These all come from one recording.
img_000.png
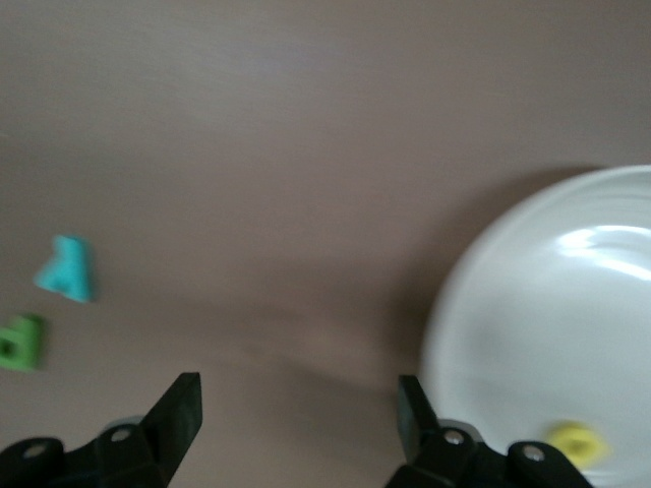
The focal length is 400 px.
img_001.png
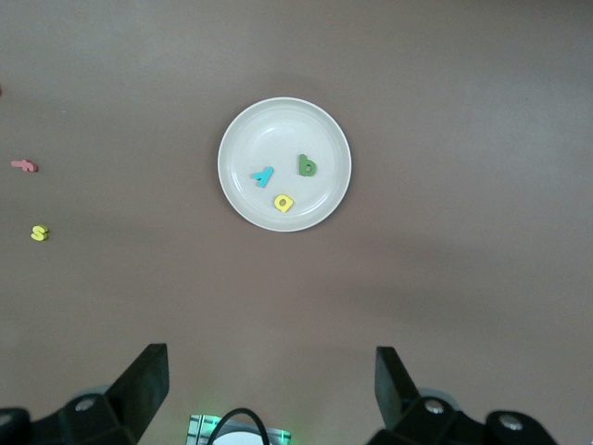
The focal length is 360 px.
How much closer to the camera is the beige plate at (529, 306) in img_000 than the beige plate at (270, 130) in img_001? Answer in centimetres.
32.8
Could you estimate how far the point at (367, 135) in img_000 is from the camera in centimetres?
20.5
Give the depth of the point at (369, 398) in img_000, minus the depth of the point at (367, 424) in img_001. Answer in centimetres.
-46.1
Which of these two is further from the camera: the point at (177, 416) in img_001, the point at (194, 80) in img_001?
point at (177, 416) in img_001
